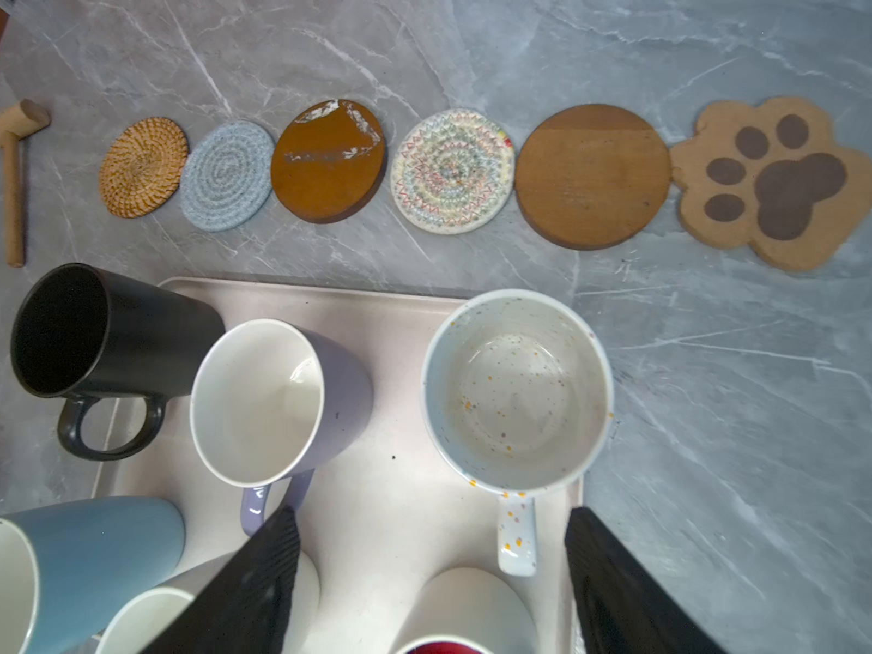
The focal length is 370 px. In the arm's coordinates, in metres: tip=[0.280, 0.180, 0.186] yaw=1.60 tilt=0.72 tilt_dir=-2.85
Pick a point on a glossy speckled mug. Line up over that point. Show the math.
Glossy speckled mug: pixel (517, 382)
Where the gripper would land: (473, 472)
Offset right in the picture ≈ 0.022 m
Offset up in the picture ≈ 0.043 m
Picture right, in the arm's axes = (cos(yaw), sin(yaw)) = (cos(1.60), sin(1.60)) = (-0.029, 1.000)
Picture up, in the arm's axes = (-sin(yaw), cos(yaw)) = (-1.000, -0.029)
Move = offset right × picture right + offset up × picture up = 0.022 × (-0.029, 1.000) + 0.043 × (-1.000, -0.029) = (-0.044, 0.021) m
Target = tip + move = (0.280, 0.180) + (-0.044, 0.021) = (0.236, 0.201) m
Distance to move = √((-0.044)² + 0.021²) = 0.049 m
Lined up to begin with (within 0.02 m)? 0.049 ≥ 0.02, so no
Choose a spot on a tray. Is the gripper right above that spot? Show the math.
Tray: pixel (393, 521)
Where the gripper would land: (473, 472)
Offset right in the picture ≈ -0.069 m
Offset up in the picture ≈ -0.046 m
Picture right, in the arm's axes = (cos(yaw), sin(yaw)) = (cos(1.60), sin(1.60)) = (-0.029, 1.000)
Picture up, in the arm's axes = (-sin(yaw), cos(yaw)) = (-1.000, -0.029)
Move = offset right × picture right + offset up × picture up = -0.069 × (-0.029, 1.000) + (-0.046) × (-1.000, -0.029) = (0.048, -0.068) m
Target = tip + move = (0.280, 0.180) + (0.048, -0.068) = (0.328, 0.112) m
Distance to move = √(0.048² + (-0.068)²) = 0.083 m
Lined up (within 0.02 m)? 0.083 ≥ 0.02, so no
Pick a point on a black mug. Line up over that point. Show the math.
Black mug: pixel (107, 337)
Where the gripper would land: (473, 472)
Offset right in the picture ≈ -0.223 m
Offset up in the picture ≈ 0.070 m
Picture right, in the arm's axes = (cos(yaw), sin(yaw)) = (cos(1.60), sin(1.60)) = (-0.029, 1.000)
Picture up, in the arm's axes = (-sin(yaw), cos(yaw)) = (-1.000, -0.029)
Move = offset right × picture right + offset up × picture up = -0.223 × (-0.029, 1.000) + 0.070 × (-1.000, -0.029) = (-0.064, -0.225) m
Target = tip + move = (0.280, 0.180) + (-0.064, -0.225) = (0.216, -0.045) m
Distance to move = √((-0.064)² + (-0.225)²) = 0.234 m
Lined up to begin with (within 0.02 m)? 0.234 ≥ 0.02, so no
